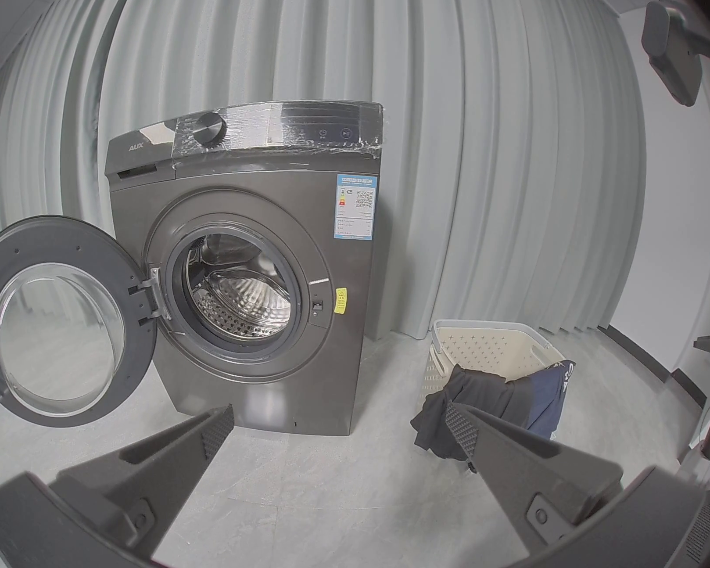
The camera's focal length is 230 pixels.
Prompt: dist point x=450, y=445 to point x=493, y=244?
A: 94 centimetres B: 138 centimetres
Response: A: 94 centimetres

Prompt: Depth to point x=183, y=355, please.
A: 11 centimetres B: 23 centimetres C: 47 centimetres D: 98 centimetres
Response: C: 47 centimetres

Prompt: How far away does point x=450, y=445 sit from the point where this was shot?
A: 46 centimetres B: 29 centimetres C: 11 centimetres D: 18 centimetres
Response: A: 46 centimetres

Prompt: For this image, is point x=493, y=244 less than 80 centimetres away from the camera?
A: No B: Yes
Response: A: No

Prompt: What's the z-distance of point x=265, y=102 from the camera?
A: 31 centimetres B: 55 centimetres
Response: A: 31 centimetres

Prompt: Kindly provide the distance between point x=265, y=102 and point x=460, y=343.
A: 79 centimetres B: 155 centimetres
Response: A: 79 centimetres

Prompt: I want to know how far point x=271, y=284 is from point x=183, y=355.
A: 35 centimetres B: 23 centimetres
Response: A: 35 centimetres

